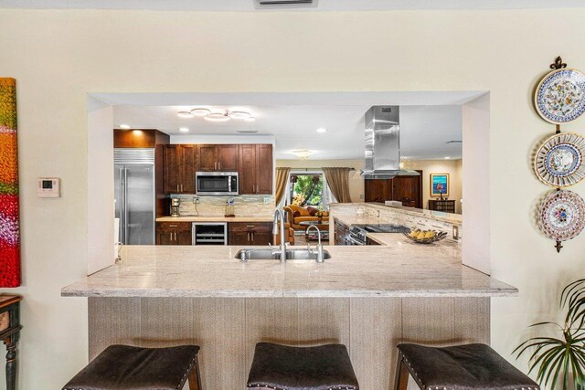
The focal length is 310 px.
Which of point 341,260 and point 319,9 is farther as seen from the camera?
point 341,260

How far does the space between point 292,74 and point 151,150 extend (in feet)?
13.0

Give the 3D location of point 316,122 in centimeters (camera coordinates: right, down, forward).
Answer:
(34, -100, 434)

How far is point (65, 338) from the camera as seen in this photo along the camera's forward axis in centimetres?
175

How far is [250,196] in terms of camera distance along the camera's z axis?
567cm

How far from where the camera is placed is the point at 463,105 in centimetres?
189

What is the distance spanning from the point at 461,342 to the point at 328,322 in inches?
29.1

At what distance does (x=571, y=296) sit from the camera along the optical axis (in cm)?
163

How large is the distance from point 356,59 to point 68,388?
197cm

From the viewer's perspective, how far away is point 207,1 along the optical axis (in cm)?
161

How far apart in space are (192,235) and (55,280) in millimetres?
3268

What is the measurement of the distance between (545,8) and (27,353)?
11.1ft

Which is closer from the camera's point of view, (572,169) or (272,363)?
(272,363)

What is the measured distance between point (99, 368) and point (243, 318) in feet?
2.27

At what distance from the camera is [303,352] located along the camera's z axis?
4.72ft

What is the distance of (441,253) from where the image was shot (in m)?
2.26

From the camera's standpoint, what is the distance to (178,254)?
218 centimetres

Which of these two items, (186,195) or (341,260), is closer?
(341,260)

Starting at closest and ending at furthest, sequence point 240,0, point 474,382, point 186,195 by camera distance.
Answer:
point 474,382 < point 240,0 < point 186,195

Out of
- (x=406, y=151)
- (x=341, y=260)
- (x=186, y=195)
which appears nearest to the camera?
(x=341, y=260)

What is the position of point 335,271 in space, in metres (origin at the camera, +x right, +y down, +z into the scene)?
(0.24, 0.43, 1.74)

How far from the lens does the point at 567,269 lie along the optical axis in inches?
66.3

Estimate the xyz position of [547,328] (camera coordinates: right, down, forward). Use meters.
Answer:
(1.38, 0.72, 1.69)
